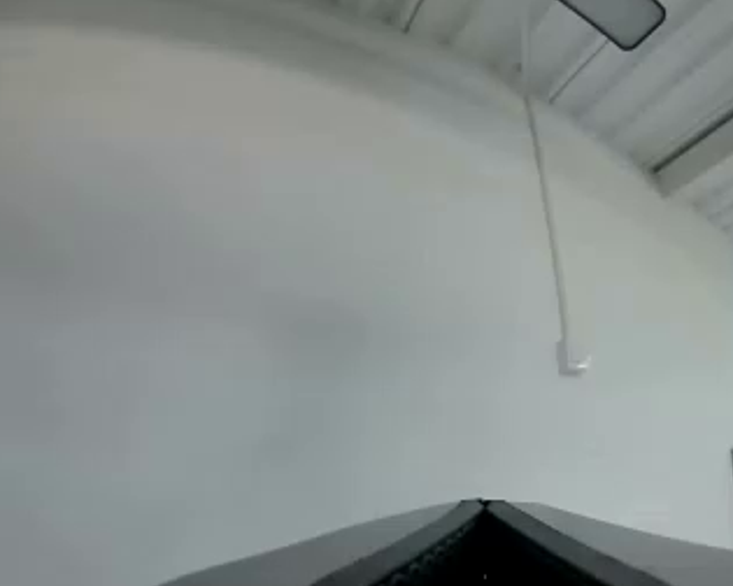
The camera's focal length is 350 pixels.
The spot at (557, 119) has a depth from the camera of 138.4 cm.
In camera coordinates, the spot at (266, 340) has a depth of 67.2 cm.
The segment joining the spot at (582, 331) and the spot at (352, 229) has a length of 70.9 cm.
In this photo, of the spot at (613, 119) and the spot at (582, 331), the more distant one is the spot at (613, 119).
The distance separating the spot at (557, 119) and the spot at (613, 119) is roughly 32.7 cm.
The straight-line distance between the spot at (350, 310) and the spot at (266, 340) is 17.4 cm.
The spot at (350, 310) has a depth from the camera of 73.9 cm.
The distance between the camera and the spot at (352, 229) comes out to 82.3 cm.
